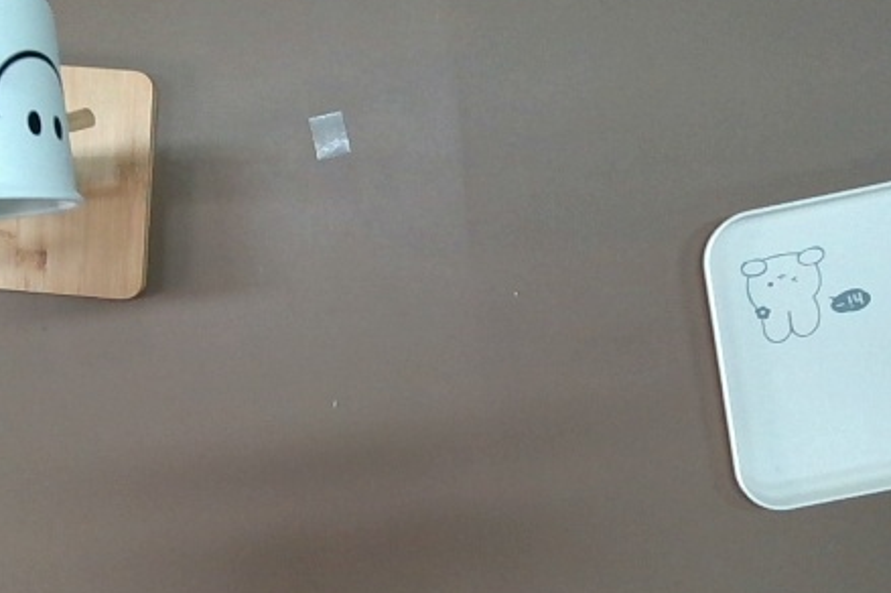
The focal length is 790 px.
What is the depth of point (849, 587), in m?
0.582
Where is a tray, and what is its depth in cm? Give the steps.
Position in the image: (841, 293)
Endpoints: (834, 192), (879, 490)
Apparent size = sqrt((879 - 834)^2 + (490 - 192)^2) = 301 px
True size: about 21.8 cm
Distance from the camera = focal length * true size / apparent size = 790 * 21.8 / 301 = 57.2 cm
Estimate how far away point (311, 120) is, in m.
0.555
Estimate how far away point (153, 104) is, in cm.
54.9
